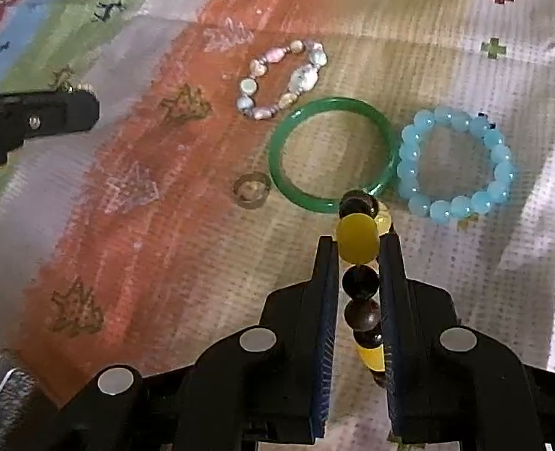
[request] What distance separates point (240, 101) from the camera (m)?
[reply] 0.290 m
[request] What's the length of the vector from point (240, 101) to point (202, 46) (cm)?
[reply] 7.3 cm
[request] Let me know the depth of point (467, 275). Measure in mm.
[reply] 212 mm
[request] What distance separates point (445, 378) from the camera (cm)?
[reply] 7.5 cm
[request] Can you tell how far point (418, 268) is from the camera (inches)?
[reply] 8.6 in
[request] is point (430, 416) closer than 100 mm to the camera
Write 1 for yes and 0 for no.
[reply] 1
